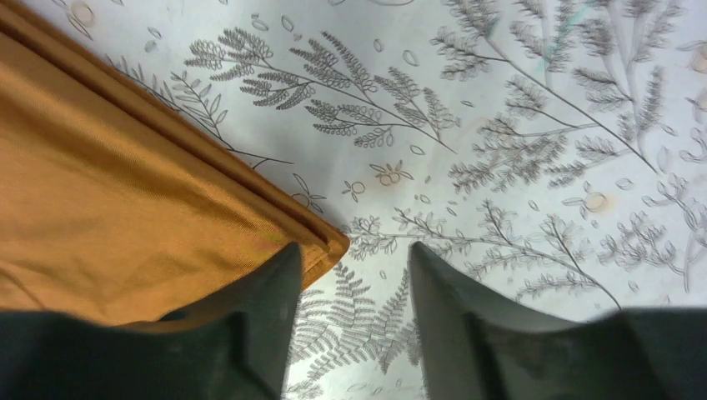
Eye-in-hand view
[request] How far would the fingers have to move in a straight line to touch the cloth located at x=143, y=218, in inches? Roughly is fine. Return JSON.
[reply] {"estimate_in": 4}
